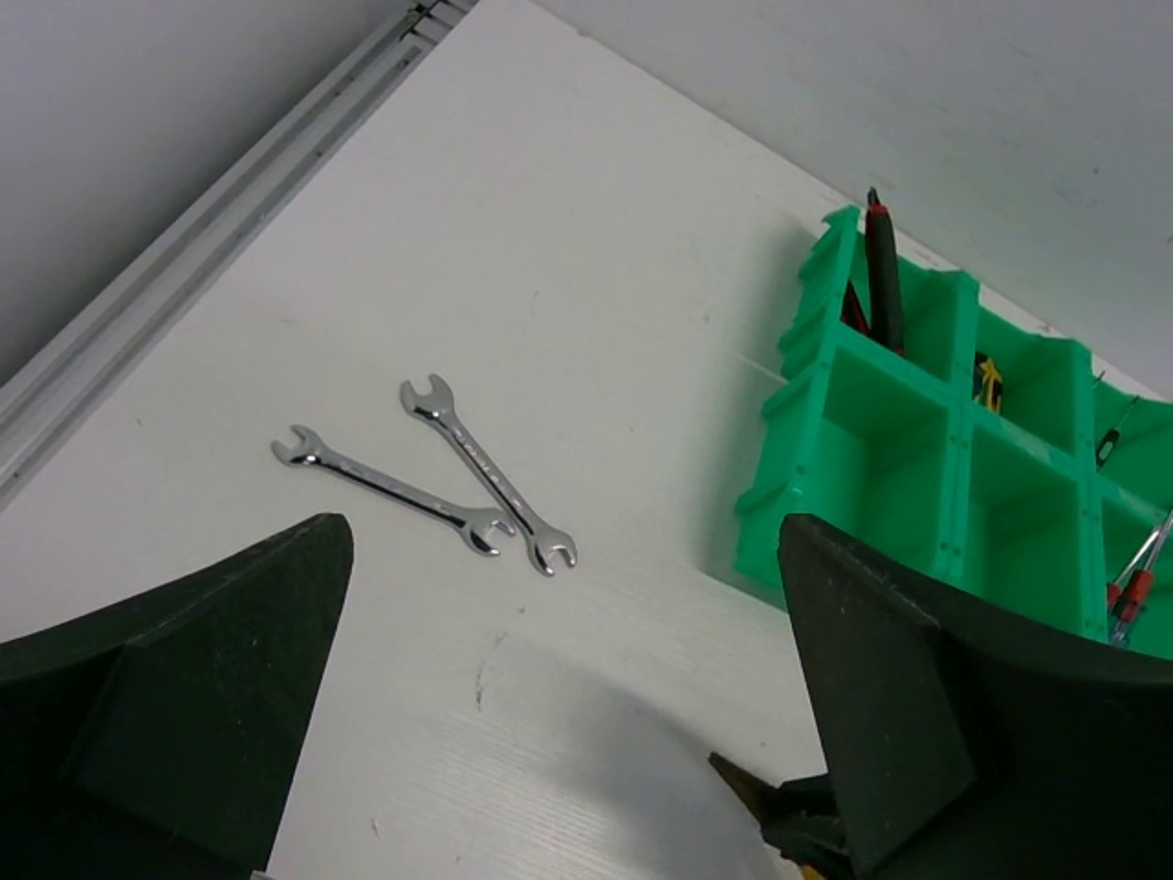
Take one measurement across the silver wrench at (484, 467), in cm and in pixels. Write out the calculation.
Physical size ~ 13.0 cm
Opposite edges: (424, 395), (556, 552)
Apparent size = sqrt((556 - 424)**2 + (552 - 395)**2) = 205 px
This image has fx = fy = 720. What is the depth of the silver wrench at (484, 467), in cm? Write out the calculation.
Depth = focal length * physical size / apparent size = 720 * 13.0 / 205 = 45.7 cm
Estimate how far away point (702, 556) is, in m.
0.48
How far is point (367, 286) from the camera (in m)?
0.48
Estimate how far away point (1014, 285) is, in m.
0.72
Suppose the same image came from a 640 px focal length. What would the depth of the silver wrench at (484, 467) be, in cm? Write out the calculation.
Depth = focal length * physical size / apparent size = 640 * 13.0 / 205 = 40.6 cm
